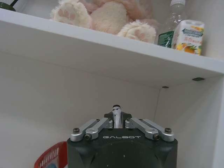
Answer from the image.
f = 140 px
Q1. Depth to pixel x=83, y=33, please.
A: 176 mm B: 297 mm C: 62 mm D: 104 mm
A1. A

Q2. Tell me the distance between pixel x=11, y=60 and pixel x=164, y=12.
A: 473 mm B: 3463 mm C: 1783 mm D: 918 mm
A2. A

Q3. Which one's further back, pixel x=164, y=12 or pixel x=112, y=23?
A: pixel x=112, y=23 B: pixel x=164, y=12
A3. B

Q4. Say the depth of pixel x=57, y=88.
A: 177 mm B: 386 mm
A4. B

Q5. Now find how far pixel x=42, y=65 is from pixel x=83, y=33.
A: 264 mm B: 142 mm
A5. A

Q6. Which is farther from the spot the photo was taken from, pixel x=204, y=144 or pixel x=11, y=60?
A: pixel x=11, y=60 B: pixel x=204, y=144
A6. A

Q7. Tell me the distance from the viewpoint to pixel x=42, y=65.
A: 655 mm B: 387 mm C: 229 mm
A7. B

